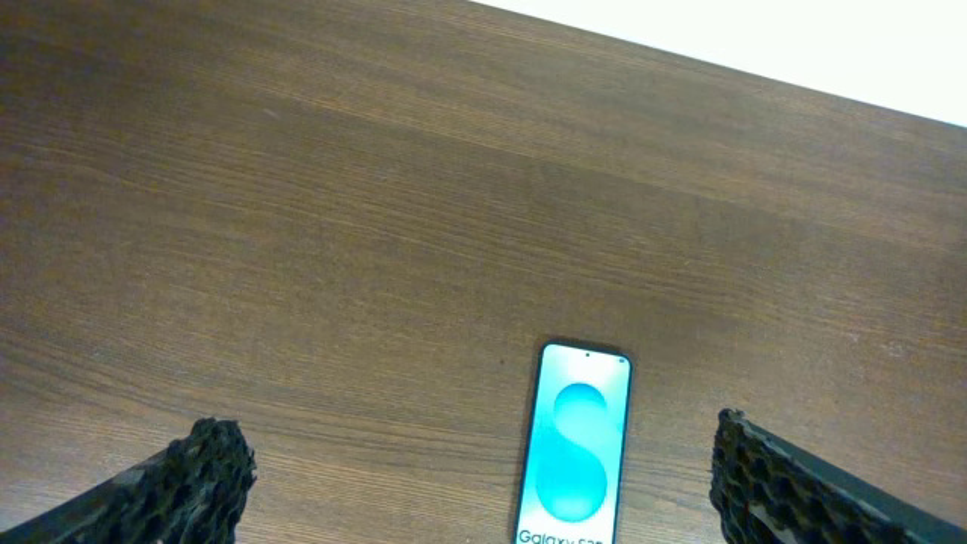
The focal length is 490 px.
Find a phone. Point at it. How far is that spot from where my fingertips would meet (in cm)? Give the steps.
Where the fingertips would meet: at (479, 446), depth ≈ 9.5 cm
Phone: at (579, 420), depth ≈ 38.3 cm
Forward = object depth - fingertip depth = 38.3 - 9.5 = 28.8 cm
Right of the fingertips ≈ 7.5 cm
Down from the fingertips ≈ 8.2 cm
Straight-line distance = √(forward² + right² + down²) = √(28.8² + 7.5² + 8.2²) = 30.9 cm
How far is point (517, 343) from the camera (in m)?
0.399
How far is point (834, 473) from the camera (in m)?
0.070
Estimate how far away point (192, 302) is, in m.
0.376
